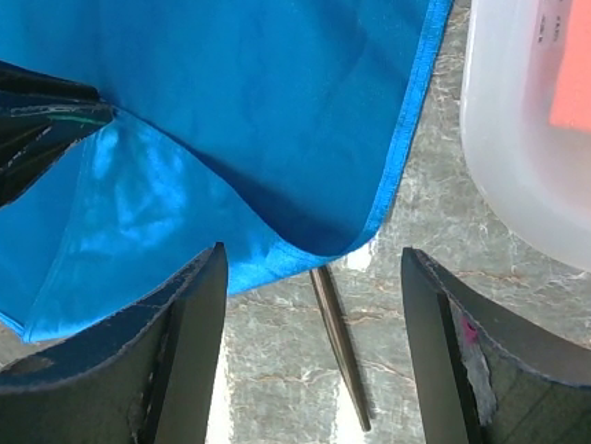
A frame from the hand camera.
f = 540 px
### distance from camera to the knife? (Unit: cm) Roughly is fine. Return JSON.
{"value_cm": 29}

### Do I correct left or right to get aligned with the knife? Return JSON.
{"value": "right"}

